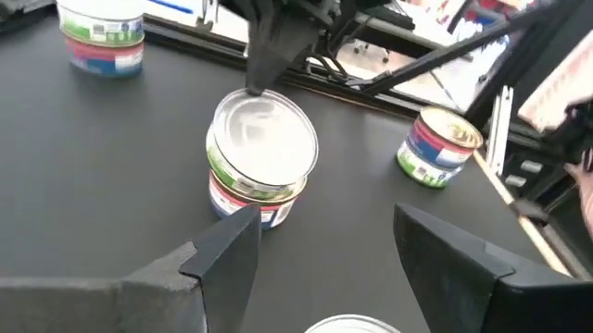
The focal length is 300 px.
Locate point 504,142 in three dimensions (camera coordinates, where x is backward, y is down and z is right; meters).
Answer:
(-0.510, -0.047, 0.352)

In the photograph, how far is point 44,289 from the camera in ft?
0.115

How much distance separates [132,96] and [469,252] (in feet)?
1.266

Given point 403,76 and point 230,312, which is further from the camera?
point 403,76

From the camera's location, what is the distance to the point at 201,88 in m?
0.415

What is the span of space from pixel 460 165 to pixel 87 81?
47.0 cm

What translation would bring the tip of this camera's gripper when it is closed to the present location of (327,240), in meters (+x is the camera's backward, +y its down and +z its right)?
(-0.173, 0.047, 0.017)

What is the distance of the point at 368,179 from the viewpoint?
0.373 m

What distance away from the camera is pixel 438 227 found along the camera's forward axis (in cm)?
8.4

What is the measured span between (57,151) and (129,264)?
0.136 m

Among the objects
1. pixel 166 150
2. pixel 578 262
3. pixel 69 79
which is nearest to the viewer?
pixel 166 150

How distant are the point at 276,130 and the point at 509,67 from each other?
0.479 meters

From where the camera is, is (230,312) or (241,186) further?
(241,186)

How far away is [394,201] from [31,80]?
427 mm

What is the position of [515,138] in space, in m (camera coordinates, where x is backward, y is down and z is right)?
(-0.588, -0.063, 0.428)

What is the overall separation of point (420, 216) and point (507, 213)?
413mm

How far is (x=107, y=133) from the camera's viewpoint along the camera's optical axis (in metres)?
0.299

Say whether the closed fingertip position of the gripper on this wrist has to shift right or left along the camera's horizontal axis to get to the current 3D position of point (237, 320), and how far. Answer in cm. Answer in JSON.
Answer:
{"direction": "left", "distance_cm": 2.7}

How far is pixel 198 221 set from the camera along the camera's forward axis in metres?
0.257

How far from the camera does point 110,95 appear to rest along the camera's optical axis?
34.3cm

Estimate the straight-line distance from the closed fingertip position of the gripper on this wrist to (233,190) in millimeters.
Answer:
122

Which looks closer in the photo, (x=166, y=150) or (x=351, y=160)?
(x=166, y=150)

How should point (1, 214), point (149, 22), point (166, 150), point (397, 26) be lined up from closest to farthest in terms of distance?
point (1, 214) < point (166, 150) < point (149, 22) < point (397, 26)

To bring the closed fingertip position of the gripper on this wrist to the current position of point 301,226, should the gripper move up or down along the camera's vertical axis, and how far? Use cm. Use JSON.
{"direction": "down", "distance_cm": 3.4}

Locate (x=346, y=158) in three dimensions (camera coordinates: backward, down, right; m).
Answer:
(-0.394, -0.015, 0.063)

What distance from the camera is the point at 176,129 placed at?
33.6cm

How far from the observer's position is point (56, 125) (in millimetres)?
287
